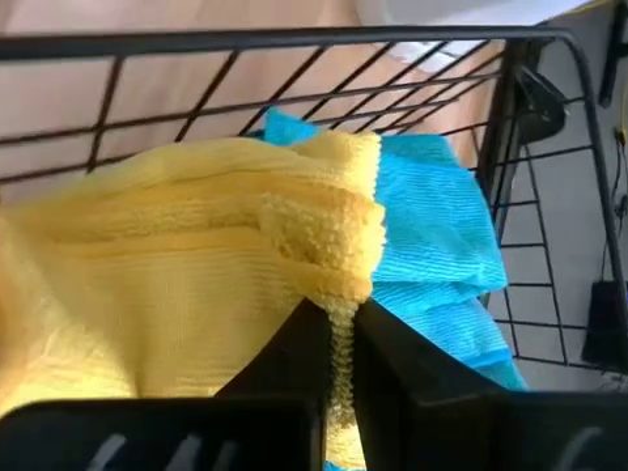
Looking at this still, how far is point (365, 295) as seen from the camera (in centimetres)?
9.6

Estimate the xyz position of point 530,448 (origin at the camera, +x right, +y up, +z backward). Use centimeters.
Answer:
(1.8, -1.8, -3.6)

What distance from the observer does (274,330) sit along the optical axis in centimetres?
10.6

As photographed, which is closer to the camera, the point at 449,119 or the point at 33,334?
the point at 33,334

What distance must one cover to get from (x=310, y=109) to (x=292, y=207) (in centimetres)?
17.2

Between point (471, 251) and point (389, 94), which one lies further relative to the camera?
point (389, 94)

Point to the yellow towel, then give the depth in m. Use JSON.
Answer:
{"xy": [135, 262], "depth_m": 0.117}

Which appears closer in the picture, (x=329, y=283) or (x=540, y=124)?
(x=329, y=283)

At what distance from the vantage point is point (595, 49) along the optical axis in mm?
2465

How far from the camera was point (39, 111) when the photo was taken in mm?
177

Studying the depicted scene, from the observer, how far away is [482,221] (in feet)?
0.740

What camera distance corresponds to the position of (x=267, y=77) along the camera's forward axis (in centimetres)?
24.4

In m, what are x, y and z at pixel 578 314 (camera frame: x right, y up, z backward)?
(1.528, -0.458, -2.484)

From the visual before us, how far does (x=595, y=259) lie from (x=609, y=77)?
1.081 m

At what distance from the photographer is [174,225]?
0.117m

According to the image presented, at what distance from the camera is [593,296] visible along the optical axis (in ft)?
8.513

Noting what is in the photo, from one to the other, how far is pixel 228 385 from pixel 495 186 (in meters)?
0.363

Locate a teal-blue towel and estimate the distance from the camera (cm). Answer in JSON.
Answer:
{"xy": [436, 249], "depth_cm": 19.9}

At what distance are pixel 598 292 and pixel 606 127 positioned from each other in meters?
0.981
